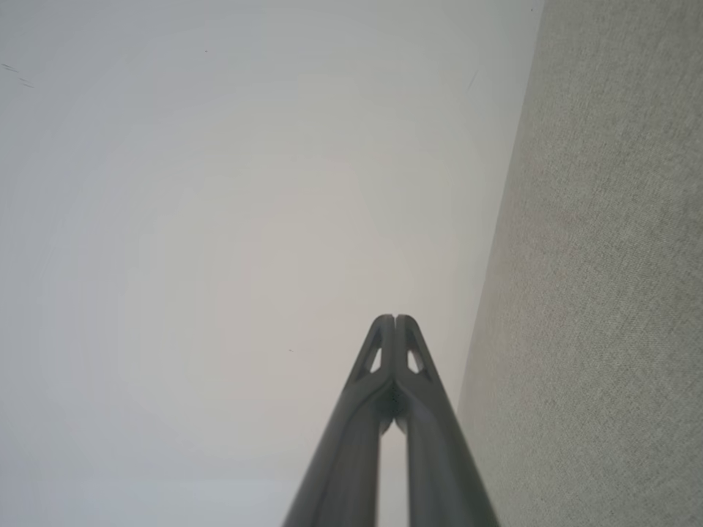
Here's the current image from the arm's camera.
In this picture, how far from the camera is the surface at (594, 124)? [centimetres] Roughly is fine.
19 centimetres
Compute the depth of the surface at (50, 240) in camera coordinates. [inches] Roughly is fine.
25 inches
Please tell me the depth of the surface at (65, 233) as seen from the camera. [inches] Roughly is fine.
25 inches
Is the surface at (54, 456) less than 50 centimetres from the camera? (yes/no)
no
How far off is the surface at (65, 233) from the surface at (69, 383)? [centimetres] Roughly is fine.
37 centimetres
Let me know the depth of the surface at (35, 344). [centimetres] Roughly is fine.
75 centimetres
